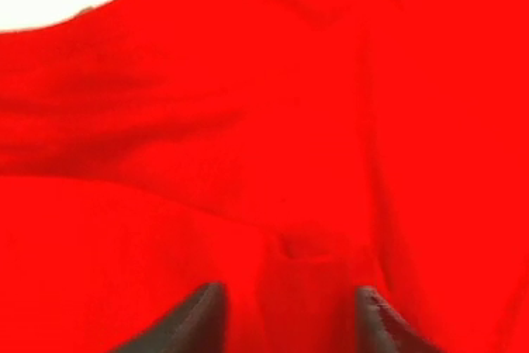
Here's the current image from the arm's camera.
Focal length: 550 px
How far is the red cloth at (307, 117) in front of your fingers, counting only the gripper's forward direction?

75 mm

